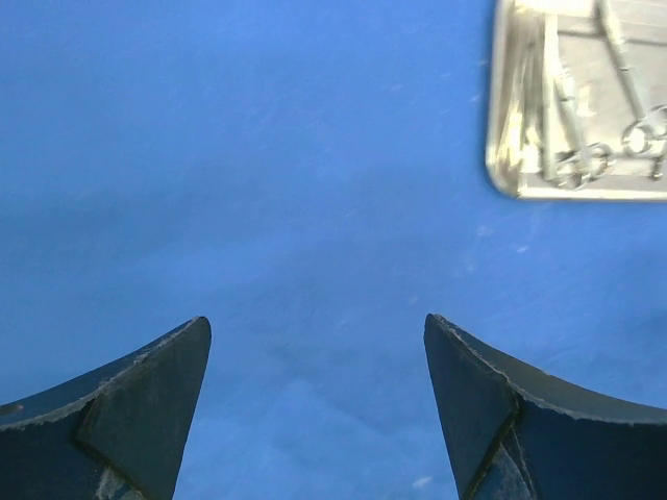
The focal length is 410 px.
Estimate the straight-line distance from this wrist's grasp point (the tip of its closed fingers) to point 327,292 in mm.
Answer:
142

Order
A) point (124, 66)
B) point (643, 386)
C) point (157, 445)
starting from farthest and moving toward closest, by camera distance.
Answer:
point (643, 386) > point (124, 66) > point (157, 445)

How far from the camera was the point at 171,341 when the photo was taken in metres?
0.114

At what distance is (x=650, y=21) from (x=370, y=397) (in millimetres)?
372

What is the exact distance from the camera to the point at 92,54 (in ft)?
0.787

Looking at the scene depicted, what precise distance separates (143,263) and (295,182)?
4.41 inches

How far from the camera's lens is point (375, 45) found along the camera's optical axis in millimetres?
277

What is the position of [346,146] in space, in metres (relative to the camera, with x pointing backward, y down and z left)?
(-0.283, -0.075, -0.004)

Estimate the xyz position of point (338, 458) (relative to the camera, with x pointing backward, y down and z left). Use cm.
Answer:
(-31.9, 16.3, 0.2)

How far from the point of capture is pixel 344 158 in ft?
0.931

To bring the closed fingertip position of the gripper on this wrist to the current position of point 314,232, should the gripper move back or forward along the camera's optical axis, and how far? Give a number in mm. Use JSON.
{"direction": "forward", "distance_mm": 136}

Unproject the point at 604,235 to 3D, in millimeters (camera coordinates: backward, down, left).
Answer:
(-340, -15, -224)

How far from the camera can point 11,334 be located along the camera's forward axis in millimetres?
250

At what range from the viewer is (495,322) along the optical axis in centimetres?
32.4

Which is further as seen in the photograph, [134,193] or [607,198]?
[607,198]

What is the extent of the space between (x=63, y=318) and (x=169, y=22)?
196mm

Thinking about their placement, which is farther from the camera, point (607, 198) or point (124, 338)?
point (607, 198)

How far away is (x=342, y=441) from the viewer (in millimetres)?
318

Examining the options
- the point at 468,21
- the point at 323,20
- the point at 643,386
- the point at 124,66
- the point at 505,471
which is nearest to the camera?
the point at 505,471

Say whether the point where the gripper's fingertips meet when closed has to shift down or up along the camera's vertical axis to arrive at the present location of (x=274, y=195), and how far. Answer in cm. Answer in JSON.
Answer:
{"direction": "up", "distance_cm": 6.4}

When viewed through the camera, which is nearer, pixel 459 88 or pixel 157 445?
pixel 157 445

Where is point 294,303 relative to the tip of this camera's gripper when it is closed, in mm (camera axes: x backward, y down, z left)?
(-138, 11, 24)

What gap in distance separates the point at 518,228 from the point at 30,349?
0.352 meters

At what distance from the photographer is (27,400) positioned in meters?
0.075

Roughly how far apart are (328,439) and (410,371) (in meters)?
0.082

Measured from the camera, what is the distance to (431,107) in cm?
29.3

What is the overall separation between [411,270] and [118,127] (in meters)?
0.217
